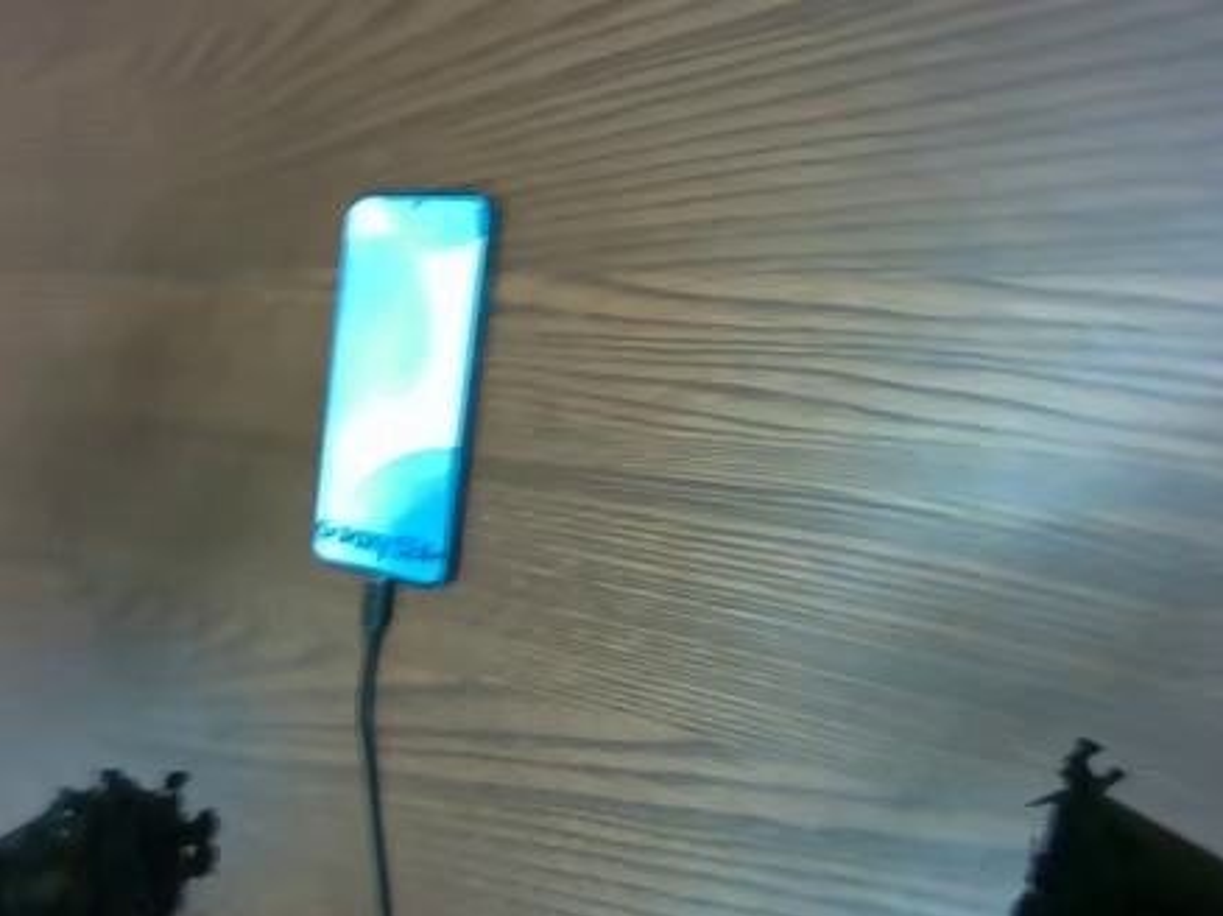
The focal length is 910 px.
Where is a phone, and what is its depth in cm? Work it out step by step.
Position in the image: (414, 269)
Endpoints: (381, 575), (422, 194)
Span in pixels = √((422 - 381)² + (575 - 194)²) = 383 px
True span ≈ 15.6 cm
Depth = focal length × true span / span in pixels = 910 × 15.6 / 383 = 37.1 cm
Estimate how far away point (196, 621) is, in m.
0.44
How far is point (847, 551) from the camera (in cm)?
29.7
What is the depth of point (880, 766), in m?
0.29
